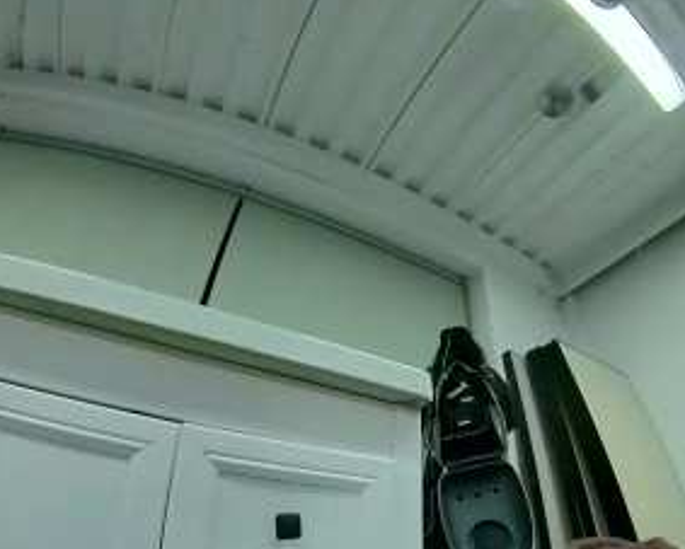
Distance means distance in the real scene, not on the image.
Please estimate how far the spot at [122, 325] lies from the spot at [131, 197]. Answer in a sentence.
The distance separating the spot at [122, 325] and the spot at [131, 197] is roughly 2.03 meters.
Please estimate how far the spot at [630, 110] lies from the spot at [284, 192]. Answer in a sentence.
The distance separating the spot at [630, 110] and the spot at [284, 192] is roughly 2.18 meters.
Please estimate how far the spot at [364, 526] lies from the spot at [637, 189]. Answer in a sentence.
The distance separating the spot at [364, 526] and the spot at [637, 189] is roughly 2.91 meters.
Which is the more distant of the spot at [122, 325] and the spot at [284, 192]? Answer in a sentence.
Between the spot at [122, 325] and the spot at [284, 192], the one lying at greater depth is the spot at [284, 192].
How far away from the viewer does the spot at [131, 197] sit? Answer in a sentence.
The z-distance from the camera to the spot at [131, 197] is 2.12 meters.
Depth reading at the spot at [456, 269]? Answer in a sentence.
Seen from the camera, the spot at [456, 269] lies at a depth of 2.74 meters.
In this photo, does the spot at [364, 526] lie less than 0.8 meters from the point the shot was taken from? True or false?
True.
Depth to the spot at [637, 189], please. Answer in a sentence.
The camera sees the spot at [637, 189] at a depth of 2.22 meters.
